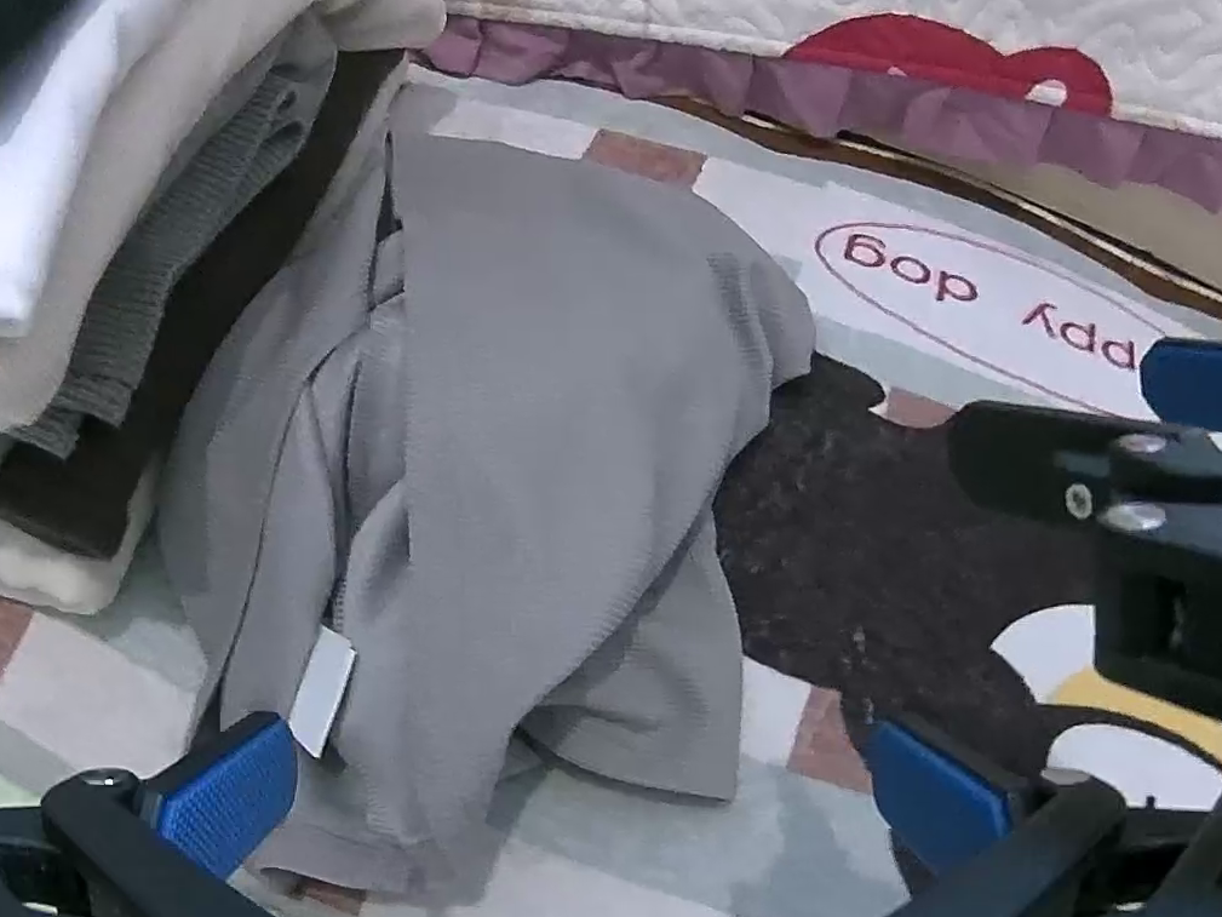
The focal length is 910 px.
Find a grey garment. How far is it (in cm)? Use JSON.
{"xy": [459, 442], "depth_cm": 27.7}
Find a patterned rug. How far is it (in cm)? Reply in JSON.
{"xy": [877, 585], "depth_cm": 35.3}
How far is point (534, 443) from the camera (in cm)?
28.4
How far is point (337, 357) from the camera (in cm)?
30.3
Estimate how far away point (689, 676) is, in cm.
31.6
